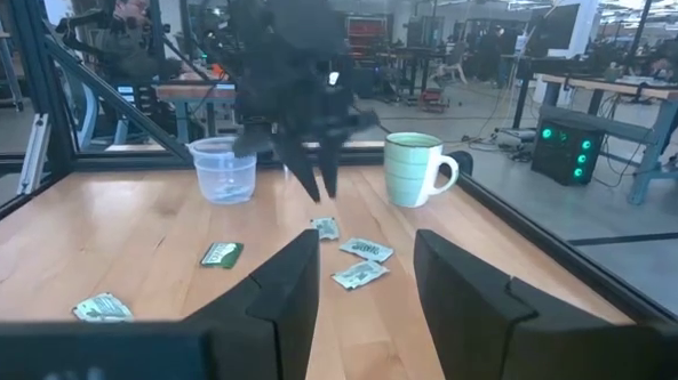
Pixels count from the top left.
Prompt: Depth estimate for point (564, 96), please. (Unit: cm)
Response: approx. 374.0 cm

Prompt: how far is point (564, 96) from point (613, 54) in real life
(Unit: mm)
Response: approx. 710 mm

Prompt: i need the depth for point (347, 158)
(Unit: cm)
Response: approx. 79.8 cm

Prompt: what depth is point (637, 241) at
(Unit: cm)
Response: approx. 244.4 cm

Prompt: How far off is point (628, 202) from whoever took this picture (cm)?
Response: approx. 303.8 cm

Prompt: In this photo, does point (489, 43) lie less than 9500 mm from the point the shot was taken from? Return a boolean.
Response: true

